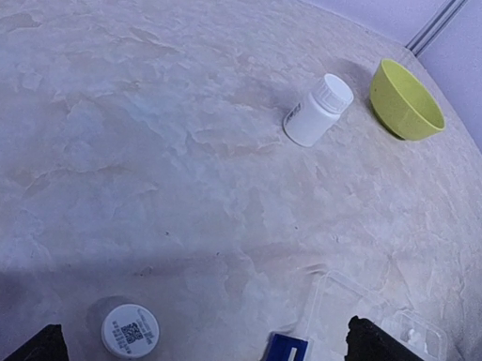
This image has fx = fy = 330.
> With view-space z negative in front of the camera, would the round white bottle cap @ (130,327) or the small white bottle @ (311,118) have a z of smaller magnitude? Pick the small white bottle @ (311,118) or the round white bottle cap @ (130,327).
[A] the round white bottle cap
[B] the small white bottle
A
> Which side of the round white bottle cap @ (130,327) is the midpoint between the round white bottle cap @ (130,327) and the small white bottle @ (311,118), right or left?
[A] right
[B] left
A
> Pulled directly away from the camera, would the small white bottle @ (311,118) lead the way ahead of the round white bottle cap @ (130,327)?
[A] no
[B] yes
B
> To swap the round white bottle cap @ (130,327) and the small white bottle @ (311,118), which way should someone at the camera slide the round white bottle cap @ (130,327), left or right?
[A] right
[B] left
A
